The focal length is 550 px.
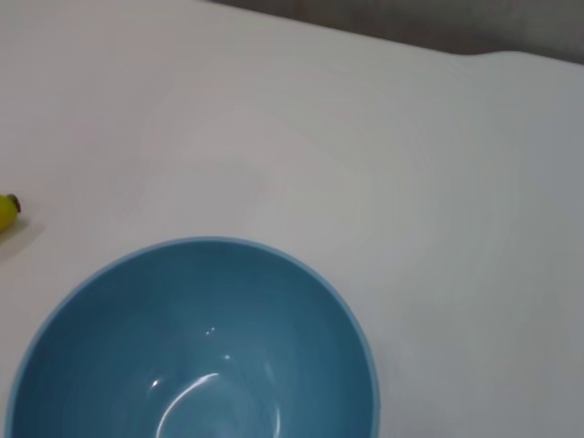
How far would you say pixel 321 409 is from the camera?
273 mm

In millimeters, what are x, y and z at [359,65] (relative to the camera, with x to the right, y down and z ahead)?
(52, -130, 465)

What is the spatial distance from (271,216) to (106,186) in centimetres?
11.4

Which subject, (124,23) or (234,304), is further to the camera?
(124,23)

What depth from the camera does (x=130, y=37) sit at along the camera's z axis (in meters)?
0.48

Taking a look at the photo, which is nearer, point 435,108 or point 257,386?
point 257,386

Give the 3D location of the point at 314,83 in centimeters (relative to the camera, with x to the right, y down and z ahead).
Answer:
(1.3, -11.1, 44.9)

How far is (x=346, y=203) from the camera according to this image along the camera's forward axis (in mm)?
372

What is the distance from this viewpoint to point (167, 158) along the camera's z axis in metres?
0.39

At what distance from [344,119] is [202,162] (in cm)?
11.4

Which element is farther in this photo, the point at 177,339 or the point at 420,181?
the point at 420,181

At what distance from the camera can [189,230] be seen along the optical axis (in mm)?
353

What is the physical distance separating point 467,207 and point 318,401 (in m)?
0.17

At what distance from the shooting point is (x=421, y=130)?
41.8 cm

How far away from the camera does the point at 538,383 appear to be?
0.975 feet

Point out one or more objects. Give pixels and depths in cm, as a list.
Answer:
- bowl [192, 347]: 29.7 cm

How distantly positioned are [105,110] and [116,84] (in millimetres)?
32

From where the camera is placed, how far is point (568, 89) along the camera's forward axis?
453 millimetres
